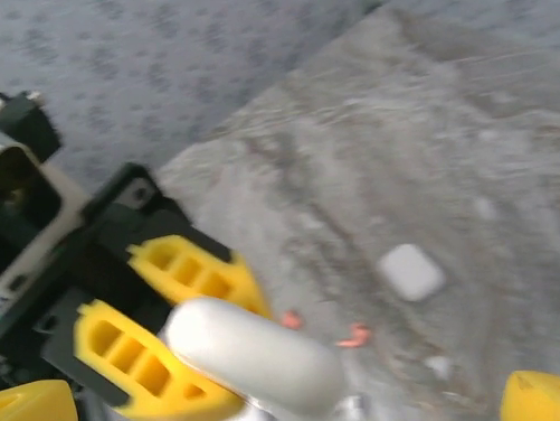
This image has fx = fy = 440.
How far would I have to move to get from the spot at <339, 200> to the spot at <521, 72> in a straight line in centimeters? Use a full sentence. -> Measured in 3D, the distance from the spot at <339, 200> to the spot at <521, 72> is 29.5 centimetres.
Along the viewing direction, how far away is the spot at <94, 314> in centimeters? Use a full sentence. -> In camera coordinates, the spot at <94, 314> has a depth of 15.2 centimetres.
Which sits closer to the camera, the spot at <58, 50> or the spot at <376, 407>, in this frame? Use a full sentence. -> In the depth comparison of the spot at <58, 50> and the spot at <376, 407>, the closer one is the spot at <376, 407>.
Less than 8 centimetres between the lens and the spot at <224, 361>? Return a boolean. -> false
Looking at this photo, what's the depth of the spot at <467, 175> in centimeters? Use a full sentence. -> Seen from the camera, the spot at <467, 175> lies at a depth of 49.6 centimetres.
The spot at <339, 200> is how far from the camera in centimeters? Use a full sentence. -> From where the picture was taken, the spot at <339, 200> is about 54.1 centimetres away.
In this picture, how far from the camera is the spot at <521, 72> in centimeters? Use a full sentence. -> The spot at <521, 72> sits 57.0 centimetres from the camera.
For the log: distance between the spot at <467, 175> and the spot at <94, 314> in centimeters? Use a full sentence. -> The spot at <94, 314> lies at a distance from the spot at <467, 175> of about 45.0 centimetres.
